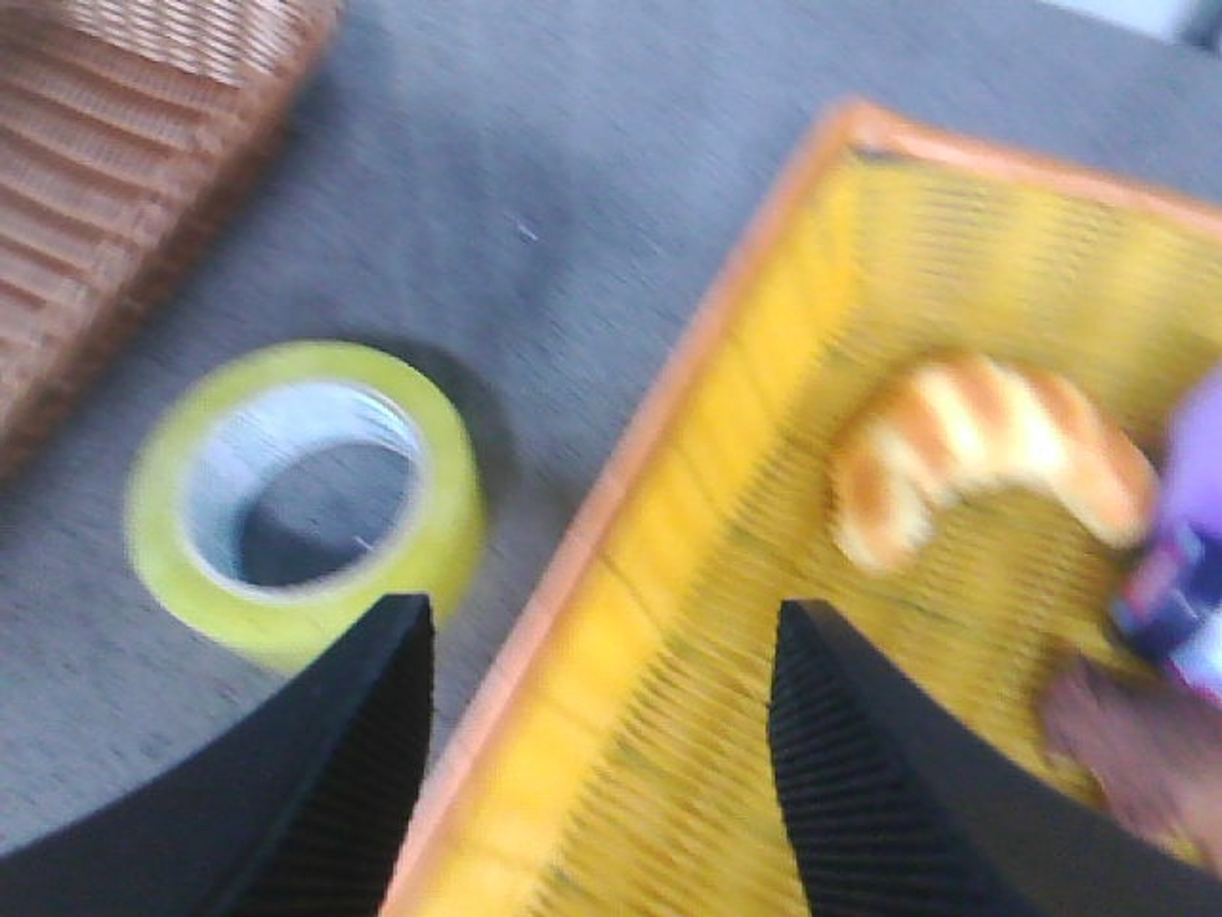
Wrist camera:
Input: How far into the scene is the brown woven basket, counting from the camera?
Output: 40.8 cm
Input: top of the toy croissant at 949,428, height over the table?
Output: 5.0 cm
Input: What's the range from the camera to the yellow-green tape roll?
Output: 32.3 cm
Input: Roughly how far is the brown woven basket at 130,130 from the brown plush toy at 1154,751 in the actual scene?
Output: 45.3 cm
